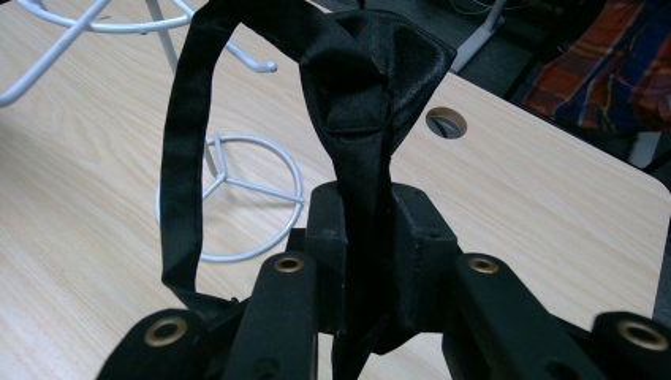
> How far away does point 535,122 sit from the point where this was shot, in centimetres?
41.4
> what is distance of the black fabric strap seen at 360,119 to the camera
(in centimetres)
8.8
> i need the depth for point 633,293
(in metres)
0.313
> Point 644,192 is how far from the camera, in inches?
14.7
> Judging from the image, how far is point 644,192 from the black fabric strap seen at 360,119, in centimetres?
43.7
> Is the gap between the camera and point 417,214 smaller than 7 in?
Yep.
